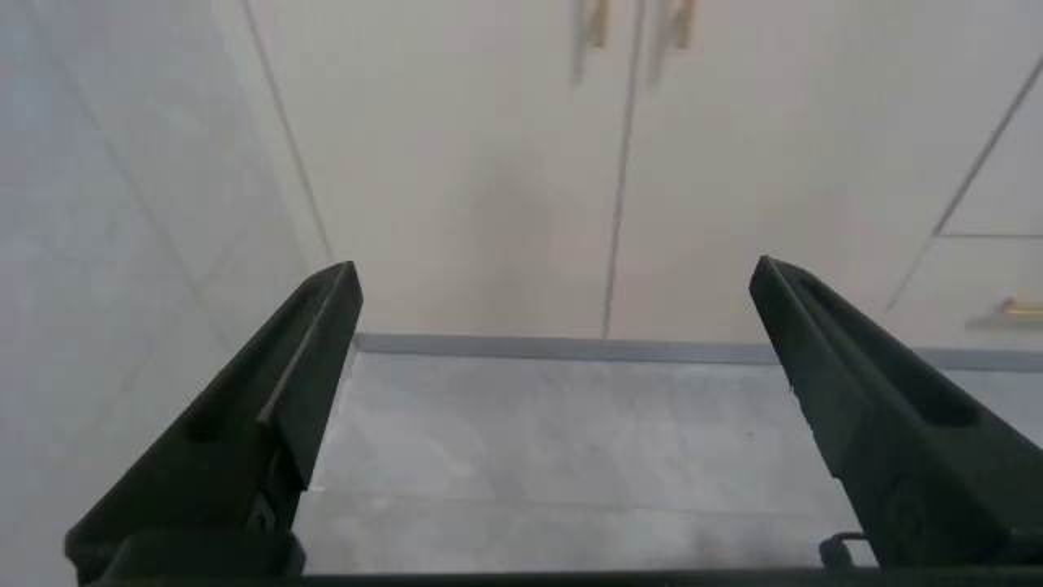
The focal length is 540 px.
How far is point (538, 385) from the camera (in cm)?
90.6
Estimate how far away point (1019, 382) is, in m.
0.90
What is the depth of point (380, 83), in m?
0.58
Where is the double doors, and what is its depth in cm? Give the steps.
Pixel: (488, 147)
Edges: (305, 171), (965, 171)
Size in pixels = 965 - 305 = 660 px
True size ≈ 78.5 cm
Depth = focal length × true size / size in pixels = 540 × 78.5 / 660 = 64.2 cm
